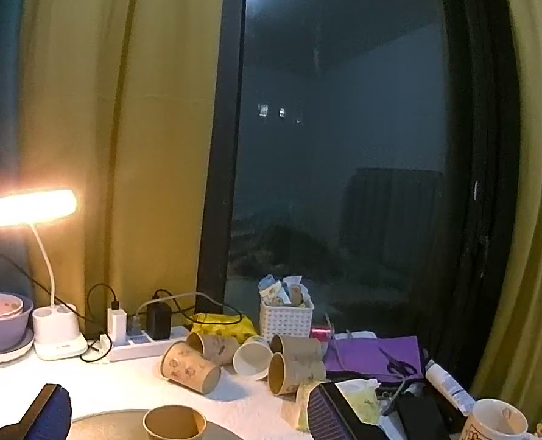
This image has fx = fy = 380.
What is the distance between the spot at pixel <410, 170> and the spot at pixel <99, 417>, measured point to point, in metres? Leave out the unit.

1.063

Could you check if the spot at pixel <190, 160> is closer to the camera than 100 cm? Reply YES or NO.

YES

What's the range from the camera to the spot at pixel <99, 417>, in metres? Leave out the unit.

0.434

